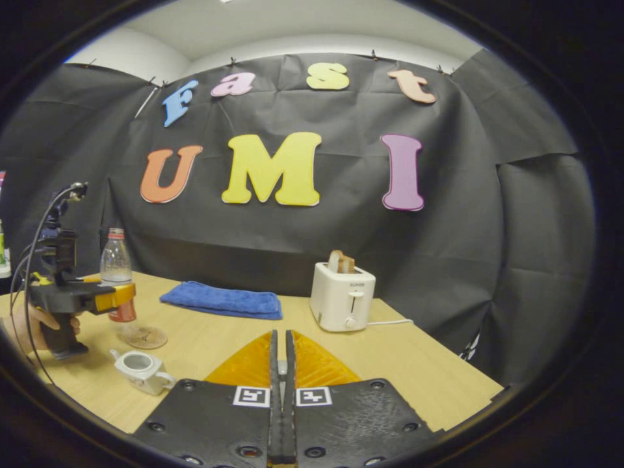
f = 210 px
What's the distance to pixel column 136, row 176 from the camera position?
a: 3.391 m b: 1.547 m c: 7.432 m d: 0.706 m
d

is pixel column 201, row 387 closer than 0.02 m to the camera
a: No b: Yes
a

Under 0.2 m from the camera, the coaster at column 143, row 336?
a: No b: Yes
a

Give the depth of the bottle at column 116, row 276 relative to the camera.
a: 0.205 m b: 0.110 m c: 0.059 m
a

